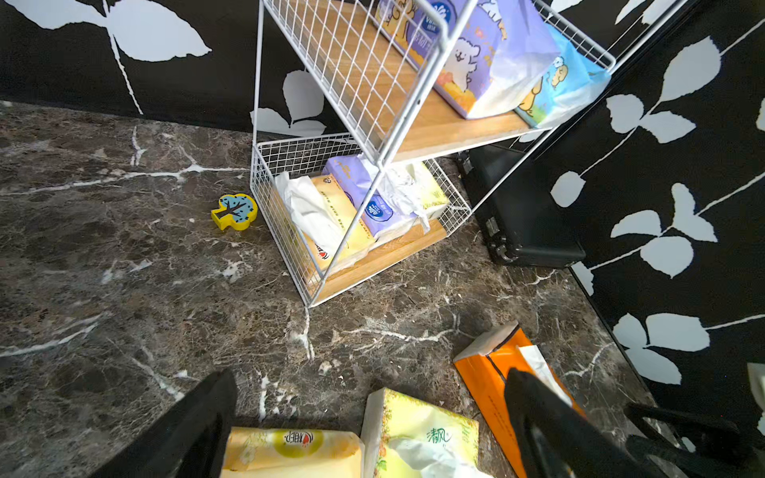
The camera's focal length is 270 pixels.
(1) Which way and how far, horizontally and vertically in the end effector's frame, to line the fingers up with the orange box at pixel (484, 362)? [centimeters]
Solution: right: 13.7 cm, down: 20.2 cm
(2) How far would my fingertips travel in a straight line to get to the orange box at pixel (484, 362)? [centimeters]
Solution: 29.7 cm
